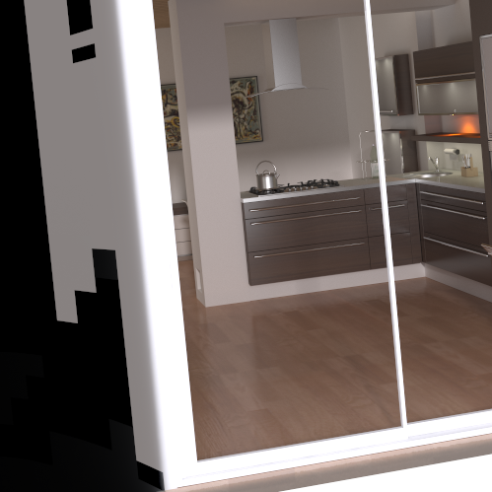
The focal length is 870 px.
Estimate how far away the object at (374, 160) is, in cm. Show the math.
Edge pixels: (373, 145), (375, 178)
Physical size ≈ 31.0 cm
Size in pixels = √((375 − 373)² + (178 − 145)²) = 33 px
Depth = focal length × physical size / size in pixels = 870 × 31.0 / 33 = 817.3 cm
